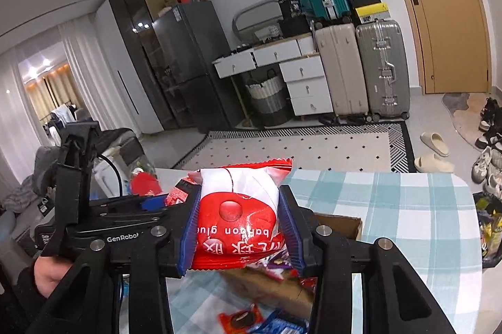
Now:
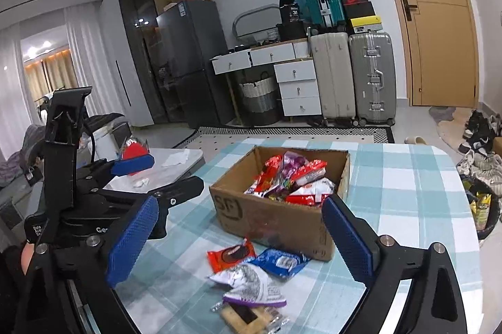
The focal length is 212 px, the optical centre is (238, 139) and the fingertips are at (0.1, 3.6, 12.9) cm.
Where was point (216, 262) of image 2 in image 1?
[227, 326]
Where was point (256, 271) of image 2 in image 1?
out of view
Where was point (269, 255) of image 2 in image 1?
[273, 327]
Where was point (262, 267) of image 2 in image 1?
out of view
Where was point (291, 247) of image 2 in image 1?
[295, 314]
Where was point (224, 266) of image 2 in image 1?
[234, 331]
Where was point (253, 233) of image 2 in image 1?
[259, 297]
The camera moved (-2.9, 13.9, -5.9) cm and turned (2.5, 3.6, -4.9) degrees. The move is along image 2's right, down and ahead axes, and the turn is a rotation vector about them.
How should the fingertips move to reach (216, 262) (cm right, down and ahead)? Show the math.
Same point in image 1: (227, 326)
Lens distortion: too large to triangulate
Depth: about 31.8 cm
Right of the camera: about -3.8 cm
Down from the camera: about 21.2 cm
From the fingertips = (right, down, depth) - fingertips = (-3.8, 21.2, 31.8) - (0.1, 3.6, 12.9) = (-3.9, 17.6, 18.9) cm
Between the fingers? no
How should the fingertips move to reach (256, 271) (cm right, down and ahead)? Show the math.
Same point in image 1: out of view, so can't triangulate
Depth: about 23.8 cm
Right of the camera: about 2.4 cm
Down from the camera: about 17.4 cm
From the fingertips = (right, down, depth) - fingertips = (2.4, 17.4, 23.8) - (0.1, 3.6, 12.9) = (2.3, 13.8, 10.9) cm
Between the fingers? no
